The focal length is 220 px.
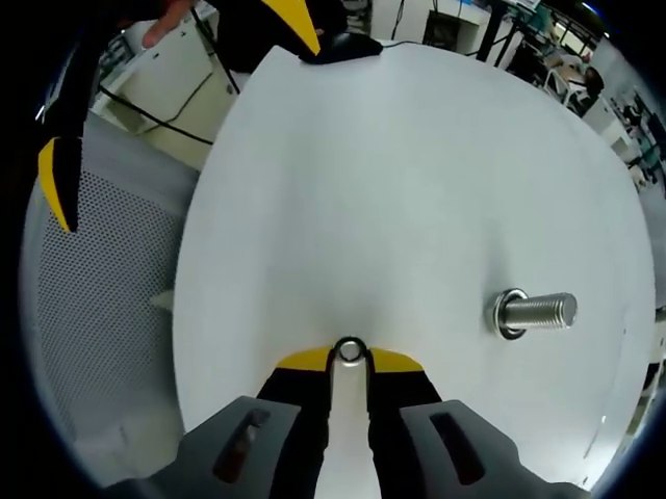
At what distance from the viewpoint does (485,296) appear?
12.4 centimetres

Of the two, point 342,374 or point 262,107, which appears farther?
point 262,107

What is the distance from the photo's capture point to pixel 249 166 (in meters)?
0.158

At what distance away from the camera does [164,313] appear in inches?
5.43

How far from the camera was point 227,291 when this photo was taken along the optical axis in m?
0.135

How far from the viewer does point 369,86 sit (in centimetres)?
17.8

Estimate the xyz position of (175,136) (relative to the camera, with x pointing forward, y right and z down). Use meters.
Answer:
(0.988, -1.081, -0.778)

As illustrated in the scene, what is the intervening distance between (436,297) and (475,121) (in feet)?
0.603

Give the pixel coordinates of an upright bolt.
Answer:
(536, 312)

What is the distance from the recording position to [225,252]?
0.141 meters

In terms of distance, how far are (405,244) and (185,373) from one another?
188 mm

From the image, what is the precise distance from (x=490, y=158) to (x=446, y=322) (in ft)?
0.489

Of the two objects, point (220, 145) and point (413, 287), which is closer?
point (413, 287)

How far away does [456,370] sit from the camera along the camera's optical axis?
4.50 inches

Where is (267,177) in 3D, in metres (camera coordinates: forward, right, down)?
(0.154, -0.055, -0.059)

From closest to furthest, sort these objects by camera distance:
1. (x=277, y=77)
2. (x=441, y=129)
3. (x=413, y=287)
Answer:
(x=413, y=287) → (x=441, y=129) → (x=277, y=77)

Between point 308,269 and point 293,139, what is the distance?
0.109 meters

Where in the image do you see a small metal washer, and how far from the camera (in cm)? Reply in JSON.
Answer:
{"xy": [350, 350], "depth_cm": 12.1}

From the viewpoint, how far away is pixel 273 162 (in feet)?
0.516
